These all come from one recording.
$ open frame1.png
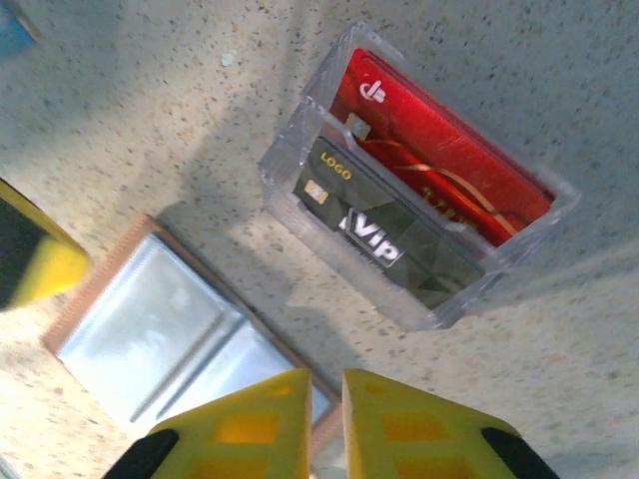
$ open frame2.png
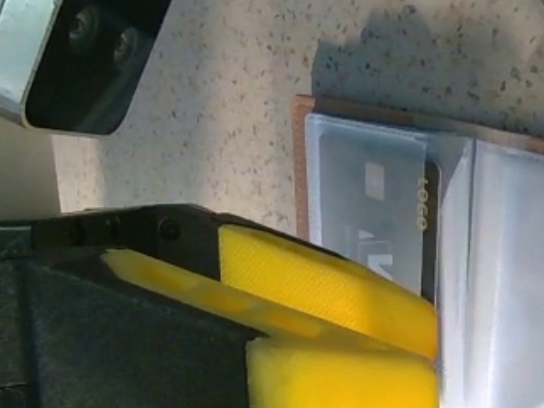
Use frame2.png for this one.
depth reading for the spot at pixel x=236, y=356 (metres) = 0.095
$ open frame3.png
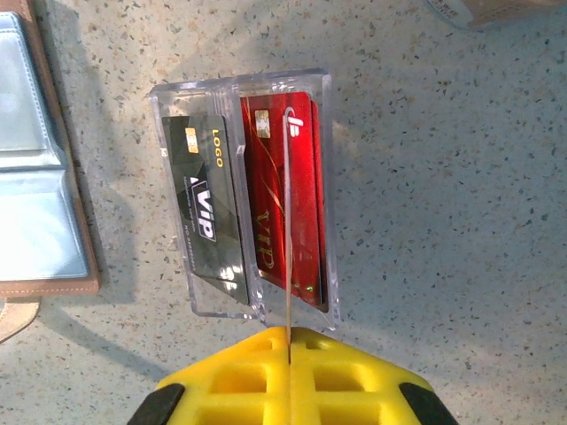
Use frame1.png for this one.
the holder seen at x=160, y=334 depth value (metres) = 0.213
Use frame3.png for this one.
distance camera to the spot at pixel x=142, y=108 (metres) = 0.176
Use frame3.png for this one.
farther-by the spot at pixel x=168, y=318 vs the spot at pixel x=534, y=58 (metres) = 0.050
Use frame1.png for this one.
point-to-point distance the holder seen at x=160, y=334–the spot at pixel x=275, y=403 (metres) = 0.163
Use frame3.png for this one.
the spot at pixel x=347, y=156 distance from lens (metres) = 0.184
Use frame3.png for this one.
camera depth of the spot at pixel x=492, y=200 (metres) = 0.192
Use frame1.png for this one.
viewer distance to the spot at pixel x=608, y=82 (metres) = 0.182
